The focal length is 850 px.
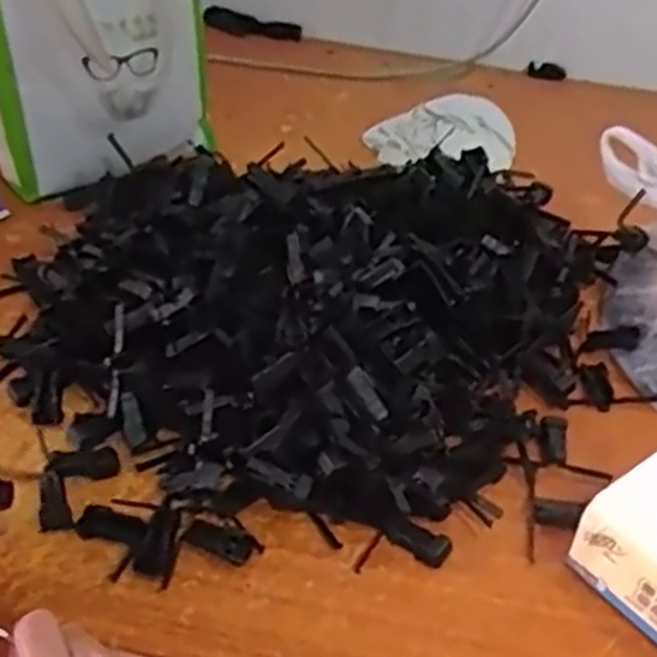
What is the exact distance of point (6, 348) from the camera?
2.273 feet

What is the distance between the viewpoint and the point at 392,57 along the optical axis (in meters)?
1.114

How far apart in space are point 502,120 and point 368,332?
0.482m

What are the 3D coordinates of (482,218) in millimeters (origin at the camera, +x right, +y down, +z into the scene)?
(134, -95, 735)

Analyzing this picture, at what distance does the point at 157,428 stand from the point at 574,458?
310 millimetres

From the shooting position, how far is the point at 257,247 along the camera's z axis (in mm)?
673

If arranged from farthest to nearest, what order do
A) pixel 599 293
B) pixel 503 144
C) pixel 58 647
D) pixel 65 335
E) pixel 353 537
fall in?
pixel 503 144, pixel 599 293, pixel 65 335, pixel 353 537, pixel 58 647

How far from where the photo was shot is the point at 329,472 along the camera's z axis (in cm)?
57.9

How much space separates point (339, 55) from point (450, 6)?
6.22 inches

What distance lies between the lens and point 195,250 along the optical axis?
68.4 cm

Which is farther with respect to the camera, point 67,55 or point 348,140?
point 348,140

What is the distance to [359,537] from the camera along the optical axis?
22.60 inches

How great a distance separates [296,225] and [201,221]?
8.0cm

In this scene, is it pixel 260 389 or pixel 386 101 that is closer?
pixel 260 389

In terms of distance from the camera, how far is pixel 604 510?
0.516 metres

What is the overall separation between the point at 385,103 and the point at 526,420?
0.568 metres

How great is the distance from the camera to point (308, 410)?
0.603m

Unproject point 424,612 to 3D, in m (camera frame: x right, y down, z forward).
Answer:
(0.062, 0.182, 0.532)

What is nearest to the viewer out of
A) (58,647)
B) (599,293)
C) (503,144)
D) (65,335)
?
(58,647)

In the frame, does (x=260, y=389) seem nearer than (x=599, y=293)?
Yes

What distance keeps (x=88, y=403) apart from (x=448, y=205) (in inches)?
12.86

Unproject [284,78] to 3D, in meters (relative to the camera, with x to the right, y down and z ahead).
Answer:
(-0.051, -0.304, 1.073)

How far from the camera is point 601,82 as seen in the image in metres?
1.139
